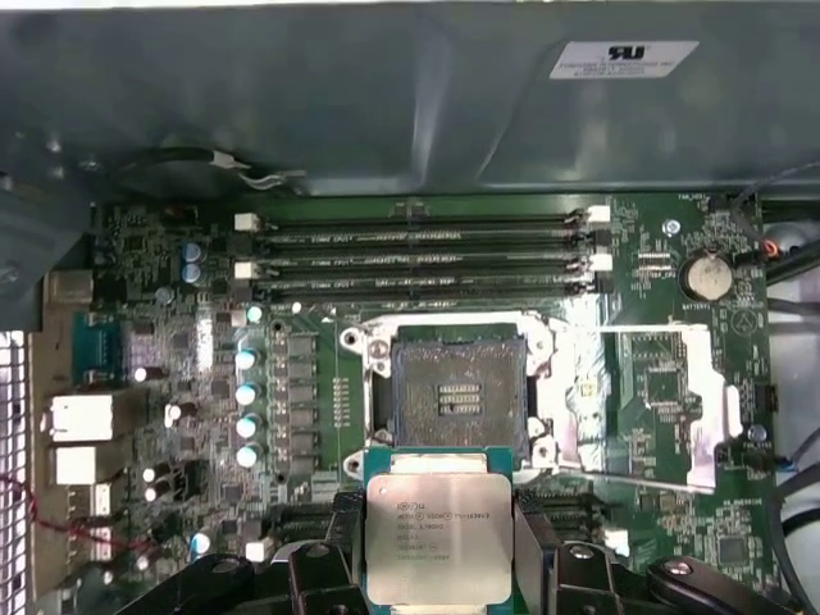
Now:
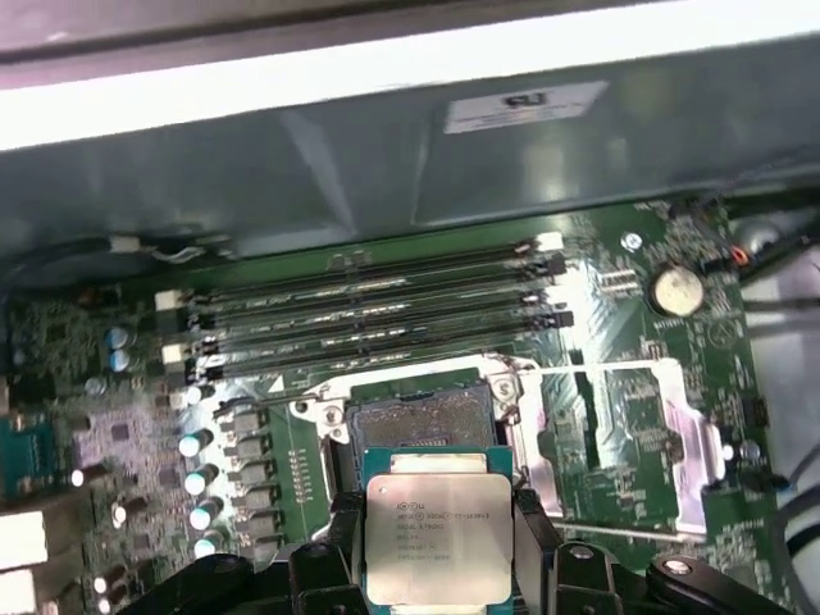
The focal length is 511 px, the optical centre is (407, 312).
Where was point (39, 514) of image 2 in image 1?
[108, 397]
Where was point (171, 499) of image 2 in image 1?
[219, 408]
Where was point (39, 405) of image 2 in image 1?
[112, 305]
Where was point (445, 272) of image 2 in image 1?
[497, 232]
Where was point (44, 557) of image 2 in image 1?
[109, 436]
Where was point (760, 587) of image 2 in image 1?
[751, 561]
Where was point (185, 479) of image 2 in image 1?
[235, 391]
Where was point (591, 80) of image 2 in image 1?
[689, 37]
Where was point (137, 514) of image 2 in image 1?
[187, 418]
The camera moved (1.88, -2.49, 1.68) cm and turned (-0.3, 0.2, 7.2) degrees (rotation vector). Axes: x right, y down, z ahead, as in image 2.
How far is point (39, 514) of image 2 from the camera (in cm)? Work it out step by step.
Match in image 1: (108, 397)
Lens distortion: small
Without the rotation = (108, 397) rotated by (0.3, -0.2, -7.2) degrees = (119, 431)
Shift in y = 431 − 514 = -83 px
Pixels from centre = 431 − 312 = 119 px
Depth = (focal length × move down − pixels from centre × move ahead) / shift = (511 × (-2.49) − 119 × 1.68) / (-83) = (-1272.39 − 199.92) / (-83) = -1472.31 / (-83) = 17.7 cm
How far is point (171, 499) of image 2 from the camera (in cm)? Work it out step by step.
Match in image 1: (219, 408)
Lens distortion: small
Without the rotation = (219, 408) rotated by (0.3, -0.2, -7.2) degrees = (231, 428)
Shift in y = 428 − 499 = -71 px
Pixels from centre = 428 − 312 = 116 px
Depth = (focal length × move down − pixels from centre × move ahead) / shift = (511 × (-2.49) − 116 × 1.68) / (-71) = (-1272.39 − 194.88) / (-71) = -1467.27 / (-71) = 20.7 cm
